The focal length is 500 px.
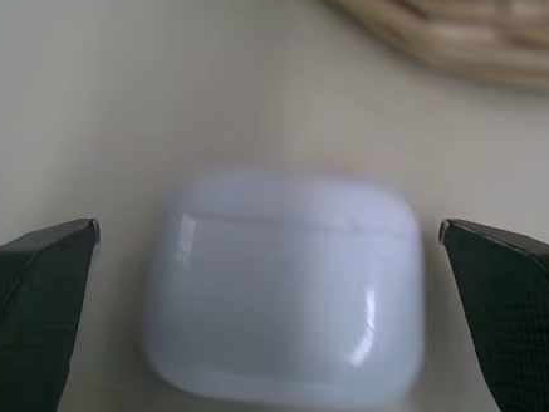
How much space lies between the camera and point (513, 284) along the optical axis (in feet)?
0.261

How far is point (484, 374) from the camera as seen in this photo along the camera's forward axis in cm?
8.7

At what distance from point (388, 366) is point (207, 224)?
4.0cm

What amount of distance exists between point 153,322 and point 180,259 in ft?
0.039

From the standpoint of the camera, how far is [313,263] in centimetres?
8.8

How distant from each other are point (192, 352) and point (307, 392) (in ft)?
0.067

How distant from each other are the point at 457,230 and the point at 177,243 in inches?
1.96

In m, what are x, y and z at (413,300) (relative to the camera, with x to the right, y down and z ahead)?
(0.025, 0.017, 0.092)

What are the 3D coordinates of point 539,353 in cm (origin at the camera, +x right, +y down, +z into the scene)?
(3.7, 2.1, 7.3)

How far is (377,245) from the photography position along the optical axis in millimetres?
91

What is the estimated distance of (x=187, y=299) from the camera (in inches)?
3.39

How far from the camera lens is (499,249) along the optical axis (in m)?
0.083

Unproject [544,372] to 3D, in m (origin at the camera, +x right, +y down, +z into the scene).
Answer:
(0.037, 0.023, 0.072)

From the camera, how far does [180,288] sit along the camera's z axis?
0.285ft

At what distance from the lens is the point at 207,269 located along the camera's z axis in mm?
87

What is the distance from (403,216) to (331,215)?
0.051 ft

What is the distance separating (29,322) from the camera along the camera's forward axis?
0.066 m

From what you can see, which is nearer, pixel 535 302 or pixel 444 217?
pixel 535 302
